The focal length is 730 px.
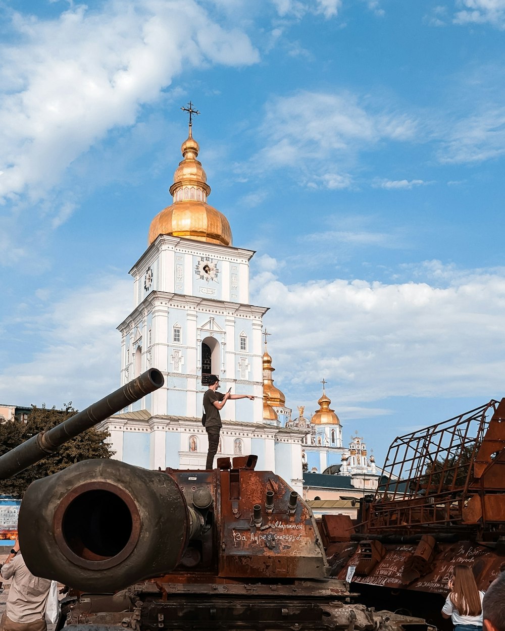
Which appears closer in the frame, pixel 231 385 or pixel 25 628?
pixel 25 628

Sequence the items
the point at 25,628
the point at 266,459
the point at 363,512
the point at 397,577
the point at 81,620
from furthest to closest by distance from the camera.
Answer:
the point at 266,459
the point at 363,512
the point at 397,577
the point at 25,628
the point at 81,620

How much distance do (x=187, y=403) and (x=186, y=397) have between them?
37 centimetres

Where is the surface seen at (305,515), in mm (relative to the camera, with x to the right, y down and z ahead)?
(548, 2054, 7527)

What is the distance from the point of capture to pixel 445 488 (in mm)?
13047

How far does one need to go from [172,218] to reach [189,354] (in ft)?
29.7

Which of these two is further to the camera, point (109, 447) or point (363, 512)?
point (109, 447)

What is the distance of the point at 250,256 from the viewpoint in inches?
1772

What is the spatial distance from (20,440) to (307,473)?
3601cm

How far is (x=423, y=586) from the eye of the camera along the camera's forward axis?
10.2 metres

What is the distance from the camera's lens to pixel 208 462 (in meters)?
9.66

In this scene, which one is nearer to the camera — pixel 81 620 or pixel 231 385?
pixel 81 620

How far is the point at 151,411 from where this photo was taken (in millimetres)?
40500

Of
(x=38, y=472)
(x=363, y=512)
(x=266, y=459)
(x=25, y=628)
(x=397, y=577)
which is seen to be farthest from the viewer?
(x=266, y=459)

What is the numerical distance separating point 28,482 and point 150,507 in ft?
94.6

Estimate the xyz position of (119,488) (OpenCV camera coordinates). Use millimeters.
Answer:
(-660, 861, 3645)

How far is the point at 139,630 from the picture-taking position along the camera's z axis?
5.74m

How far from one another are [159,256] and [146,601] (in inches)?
1465

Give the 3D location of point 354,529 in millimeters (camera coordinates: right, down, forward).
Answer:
(2163, 4556, 15555)

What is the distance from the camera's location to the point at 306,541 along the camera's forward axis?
727cm

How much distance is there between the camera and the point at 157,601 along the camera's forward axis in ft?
19.7

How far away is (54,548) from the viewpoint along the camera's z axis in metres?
3.62

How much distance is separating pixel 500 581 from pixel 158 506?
1945mm
